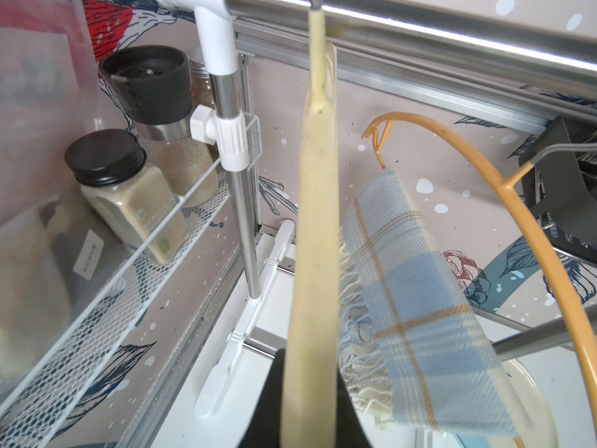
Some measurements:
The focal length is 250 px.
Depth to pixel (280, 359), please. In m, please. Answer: 0.088 m
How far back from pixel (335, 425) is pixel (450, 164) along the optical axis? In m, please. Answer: 0.338 m
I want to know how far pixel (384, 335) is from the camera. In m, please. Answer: 0.269 m
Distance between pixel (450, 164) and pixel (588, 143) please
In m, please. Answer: 0.171 m
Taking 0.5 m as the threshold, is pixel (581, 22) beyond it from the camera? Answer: No
